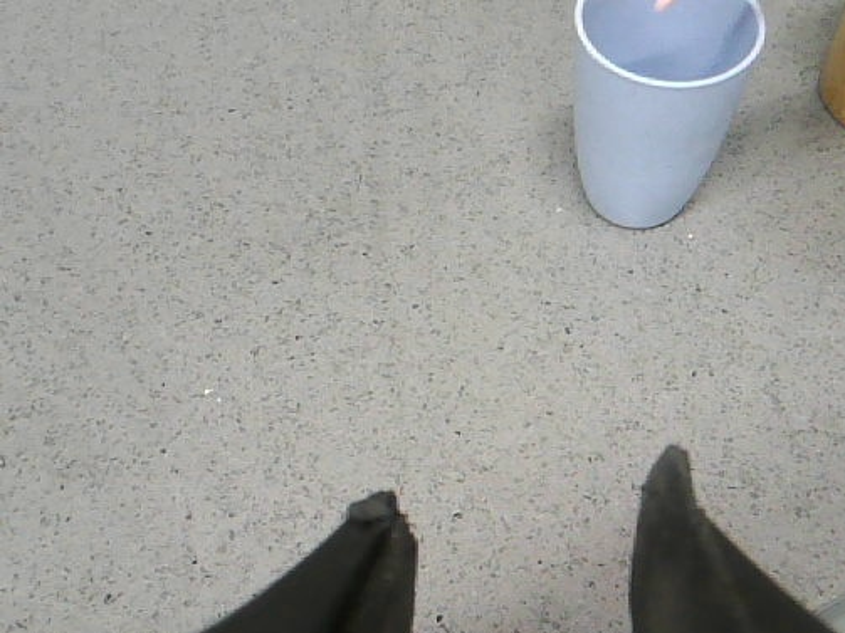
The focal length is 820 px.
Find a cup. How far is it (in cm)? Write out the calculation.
Position in the image: (632, 135)
Endpoints: (575, 114), (731, 114)
Apparent size = 731 - 575 = 156 px
True size ≈ 6.7 cm
Distance from the camera = focal length × true size / apparent size = 820 × 6.7 / 156 = 35.2 cm
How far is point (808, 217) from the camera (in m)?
0.425
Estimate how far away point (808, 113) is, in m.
0.462
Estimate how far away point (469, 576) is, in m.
0.331
